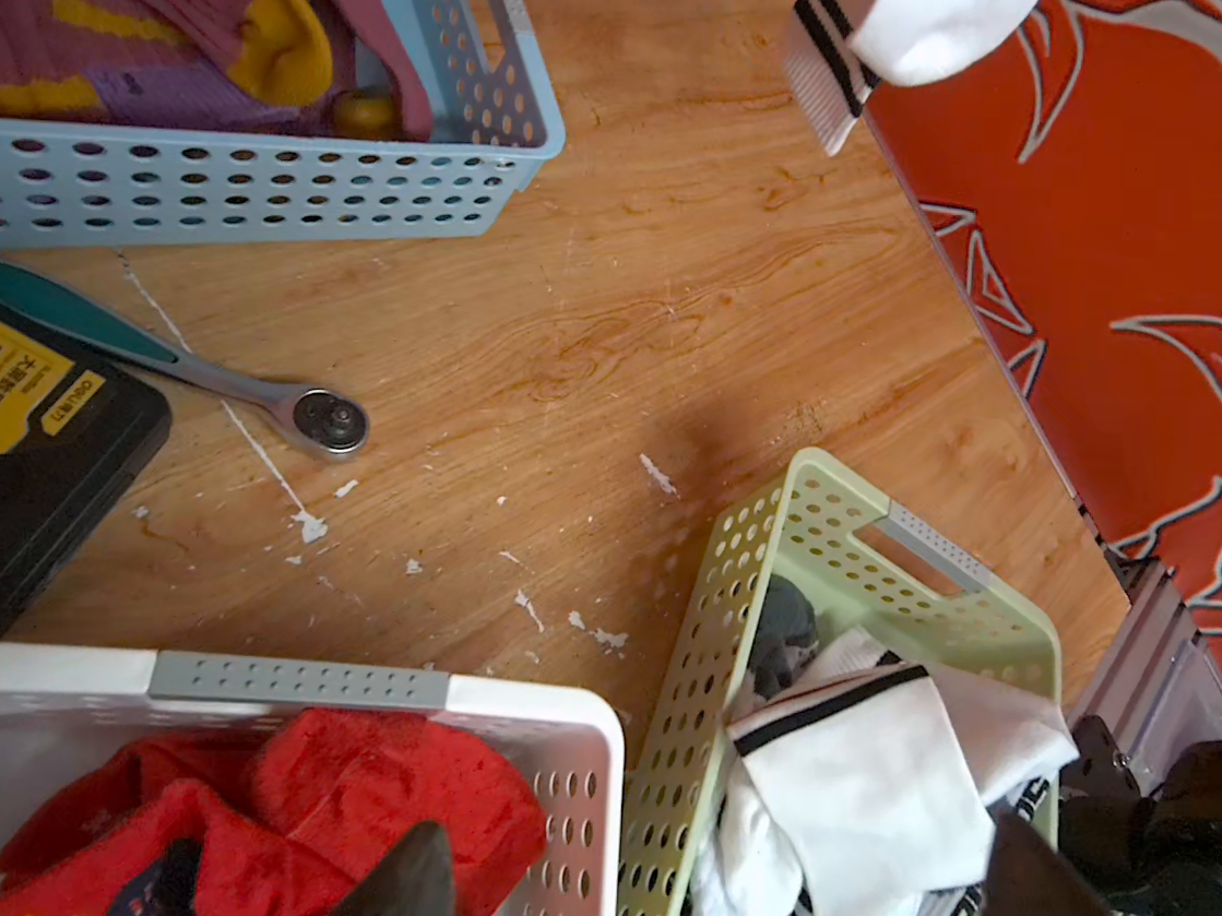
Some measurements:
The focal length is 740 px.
Would you mind estimating how wide the white sock @ <866, 788> is? A rough figure will do. Reply in plain English.
The white sock @ <866, 788> is roughly 7 cm across.
How far does the camera sit from the white sock @ <866, 788>? A rough figure will do. Reply in plain English.
Measured from the camera, the white sock @ <866, 788> is 28 cm away.
